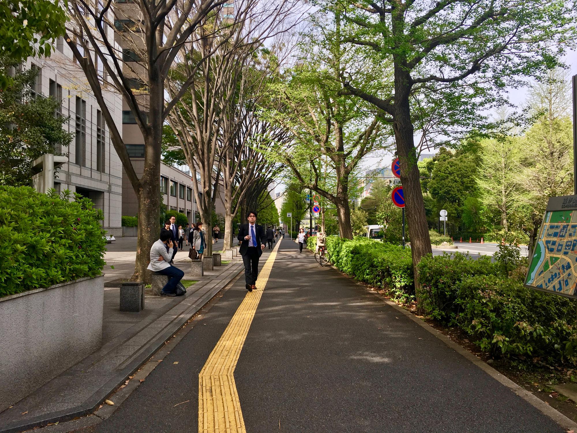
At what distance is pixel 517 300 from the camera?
167 inches

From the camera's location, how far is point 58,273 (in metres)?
4.03

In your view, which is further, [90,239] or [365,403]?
[90,239]

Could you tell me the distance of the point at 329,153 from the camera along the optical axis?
48.6 feet

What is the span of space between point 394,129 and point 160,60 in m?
5.75

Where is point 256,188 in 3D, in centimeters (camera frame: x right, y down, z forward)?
(-228, -203, 3039)

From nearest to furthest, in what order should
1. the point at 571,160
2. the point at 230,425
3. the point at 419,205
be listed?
the point at 230,425 < the point at 419,205 < the point at 571,160

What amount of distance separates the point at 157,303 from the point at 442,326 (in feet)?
16.5

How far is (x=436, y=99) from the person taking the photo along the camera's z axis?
26.8 feet

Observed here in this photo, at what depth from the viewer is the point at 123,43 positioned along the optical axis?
1284cm

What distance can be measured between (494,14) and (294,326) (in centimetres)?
605

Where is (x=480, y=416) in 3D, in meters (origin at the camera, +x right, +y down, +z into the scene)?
(1.44, 1.50, 3.19)

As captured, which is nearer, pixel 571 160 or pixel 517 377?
pixel 517 377

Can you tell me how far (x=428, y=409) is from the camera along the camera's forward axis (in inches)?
130

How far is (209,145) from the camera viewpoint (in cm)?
1572

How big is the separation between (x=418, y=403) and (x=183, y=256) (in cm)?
2116

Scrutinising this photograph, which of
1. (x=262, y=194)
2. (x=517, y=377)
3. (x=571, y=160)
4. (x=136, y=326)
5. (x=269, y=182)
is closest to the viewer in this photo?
(x=517, y=377)

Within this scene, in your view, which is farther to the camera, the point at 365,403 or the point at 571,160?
the point at 571,160

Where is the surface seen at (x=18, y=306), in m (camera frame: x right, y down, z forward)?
(-2.16, 0.72, 3.41)

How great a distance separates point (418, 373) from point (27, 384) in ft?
11.4

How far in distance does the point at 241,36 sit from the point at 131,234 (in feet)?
132

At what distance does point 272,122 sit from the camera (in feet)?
59.1

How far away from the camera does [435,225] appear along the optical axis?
59844 mm
